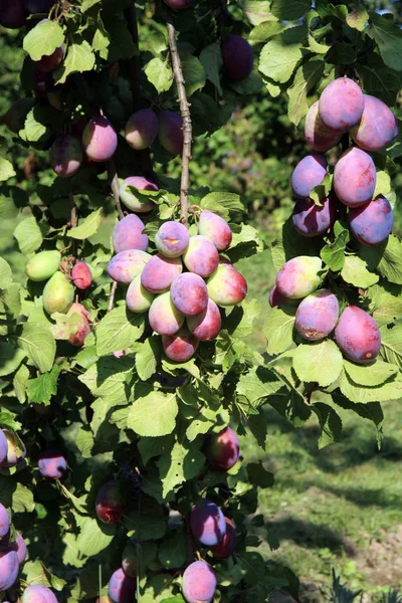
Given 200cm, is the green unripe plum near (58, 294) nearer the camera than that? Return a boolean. true
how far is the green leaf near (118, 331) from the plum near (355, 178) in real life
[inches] Approximately 9in.
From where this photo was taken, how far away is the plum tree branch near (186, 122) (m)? Somewhere near 1.00m.
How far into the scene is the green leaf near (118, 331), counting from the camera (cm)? It's about 102cm away.
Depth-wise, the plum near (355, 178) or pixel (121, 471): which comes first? the plum near (355, 178)
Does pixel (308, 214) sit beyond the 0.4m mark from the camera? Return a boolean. true
